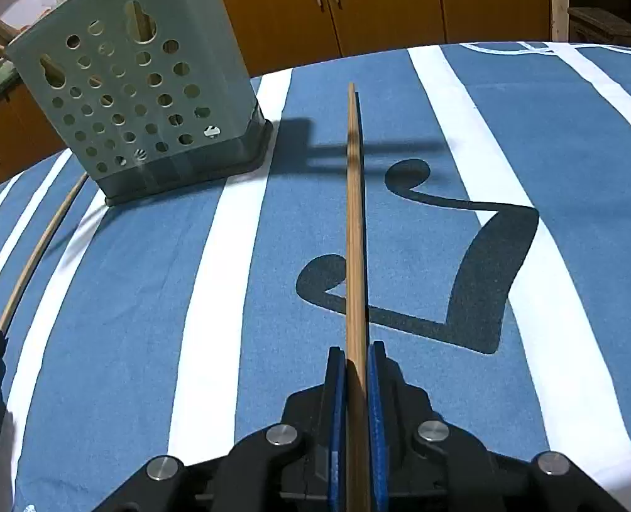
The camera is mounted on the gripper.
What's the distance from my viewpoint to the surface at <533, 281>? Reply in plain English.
Looking through the camera, the surface at <533, 281> is about 132 millimeters away.
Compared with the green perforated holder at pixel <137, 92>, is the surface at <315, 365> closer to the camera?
Yes
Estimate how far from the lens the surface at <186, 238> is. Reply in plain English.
From the look of it, the surface at <186, 238> is 204 millimeters from the camera.
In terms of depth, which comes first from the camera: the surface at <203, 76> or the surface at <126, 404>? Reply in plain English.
From the camera's viewpoint, the closer of the surface at <203, 76> and the surface at <126, 404> is the surface at <126, 404>.
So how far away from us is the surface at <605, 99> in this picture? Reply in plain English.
The depth of the surface at <605, 99> is 200 millimeters.
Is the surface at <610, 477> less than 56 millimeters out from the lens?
No
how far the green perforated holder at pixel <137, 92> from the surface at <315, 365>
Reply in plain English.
The Euclidean distance from the green perforated holder at pixel <137, 92> to the surface at <315, 365> measures 175 millimeters.
